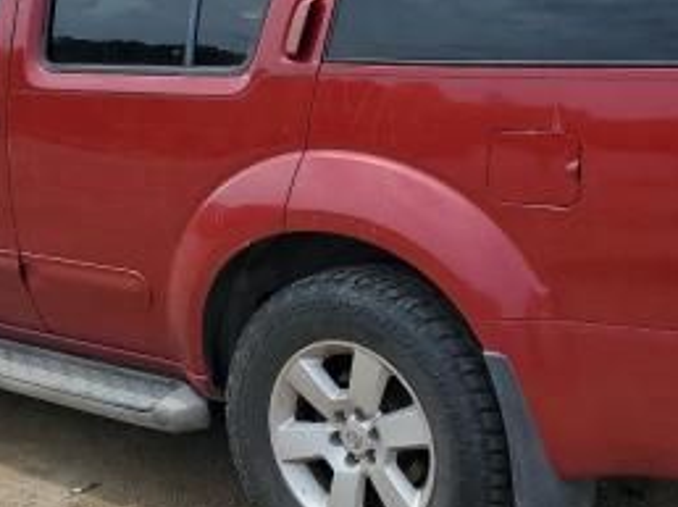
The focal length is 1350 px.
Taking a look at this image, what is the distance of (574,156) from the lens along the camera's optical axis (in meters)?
2.82

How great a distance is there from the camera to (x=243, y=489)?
387 centimetres

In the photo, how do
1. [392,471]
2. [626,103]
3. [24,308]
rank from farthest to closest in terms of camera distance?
[24,308]
[392,471]
[626,103]

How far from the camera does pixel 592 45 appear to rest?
282 centimetres

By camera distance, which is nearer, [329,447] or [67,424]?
[329,447]

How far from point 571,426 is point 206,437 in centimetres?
176

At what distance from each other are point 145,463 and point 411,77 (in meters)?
1.76

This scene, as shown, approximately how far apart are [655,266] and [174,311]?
4.36 ft

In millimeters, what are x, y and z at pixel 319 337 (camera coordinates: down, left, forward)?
(200, 47, 3250)

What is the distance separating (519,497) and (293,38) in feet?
3.92

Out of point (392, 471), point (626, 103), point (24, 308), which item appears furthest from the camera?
point (24, 308)

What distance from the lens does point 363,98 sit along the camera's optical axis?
3124mm

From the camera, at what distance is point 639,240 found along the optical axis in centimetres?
277

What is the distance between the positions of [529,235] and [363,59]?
1.93 ft

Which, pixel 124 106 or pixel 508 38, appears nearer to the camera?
pixel 508 38

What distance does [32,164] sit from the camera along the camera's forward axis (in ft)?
12.4

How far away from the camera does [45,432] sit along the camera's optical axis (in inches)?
178

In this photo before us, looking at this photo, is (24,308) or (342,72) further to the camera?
(24,308)

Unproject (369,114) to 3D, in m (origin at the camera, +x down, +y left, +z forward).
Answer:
(-0.32, -0.07, 3.12)

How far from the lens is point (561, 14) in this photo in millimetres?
2875

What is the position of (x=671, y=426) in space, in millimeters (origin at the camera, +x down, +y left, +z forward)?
(357, -687, 2836)

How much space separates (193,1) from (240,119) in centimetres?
41

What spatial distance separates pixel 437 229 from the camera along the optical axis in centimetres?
298
